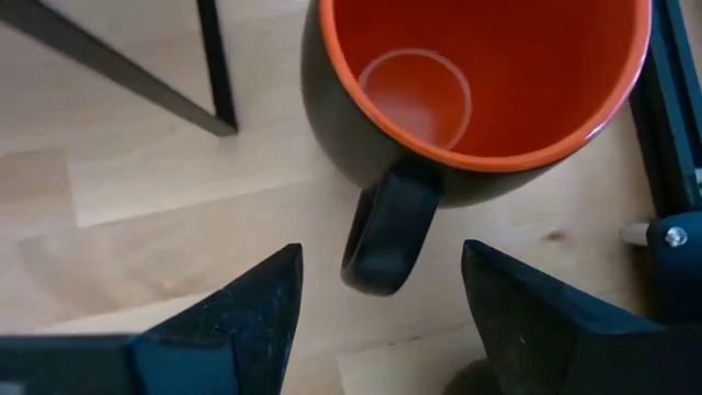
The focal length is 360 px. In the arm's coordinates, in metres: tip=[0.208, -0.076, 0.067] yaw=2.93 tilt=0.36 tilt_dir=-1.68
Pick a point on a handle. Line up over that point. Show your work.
Handle: pixel (398, 203)
Where the gripper would land: (385, 258)
Offset right in the image ≈ 0.003 m
Offset up in the image ≈ 0.017 m
Image right, in the arm's axes = (cos(yaw), sin(yaw)) = (cos(2.93), sin(2.93)) = (-0.978, 0.210)
Image up, in the arm's axes = (-sin(yaw), cos(yaw)) = (-0.210, -0.978)
Move = offset right × image right + offset up × image up = 0.003 × (-0.978, 0.210) + 0.017 × (-0.210, -0.978) = (-0.007, -0.016) m
Goal = tip + move = (0.208, -0.076) + (-0.007, -0.016) = (0.201, -0.092) m
Distance to move = √((-0.007)² + (-0.016)²) = 0.017 m
Lined up already (within 0.02 m)? 0.017 < 0.02, so yes
